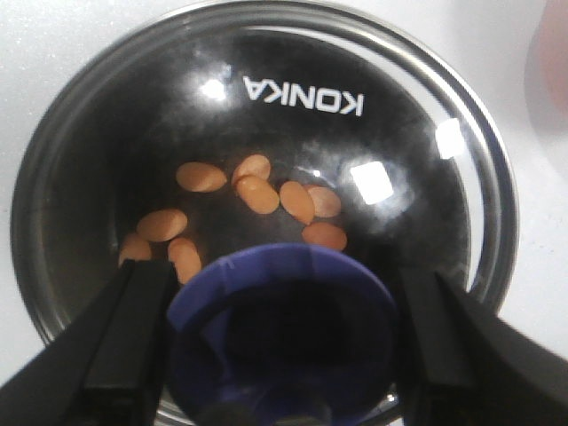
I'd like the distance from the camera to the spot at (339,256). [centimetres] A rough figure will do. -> 11
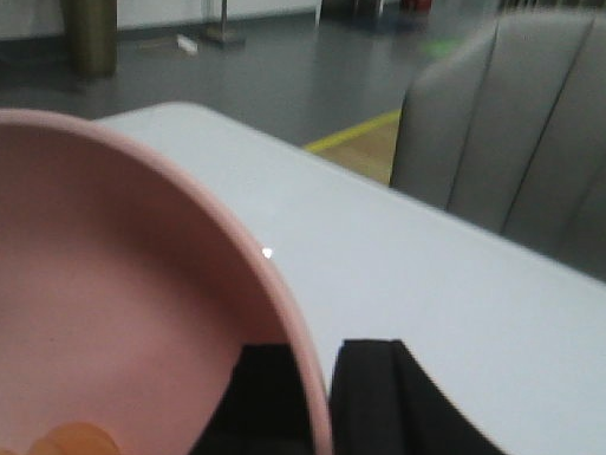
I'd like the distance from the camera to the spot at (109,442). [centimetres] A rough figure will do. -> 16
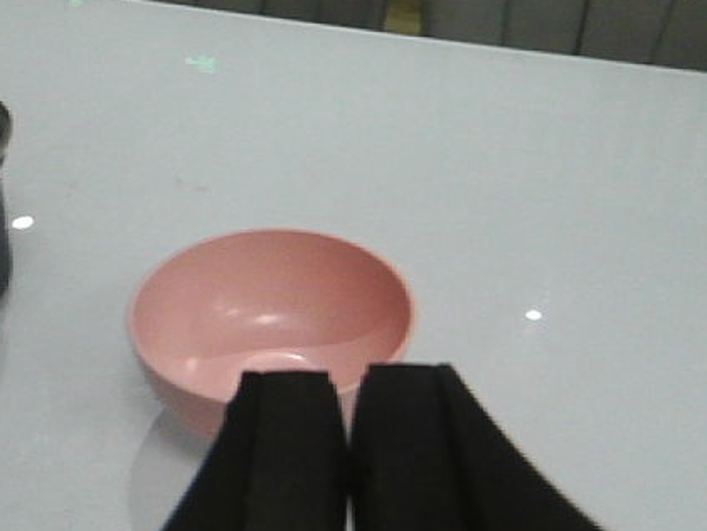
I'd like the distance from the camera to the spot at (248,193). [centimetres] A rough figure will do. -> 59
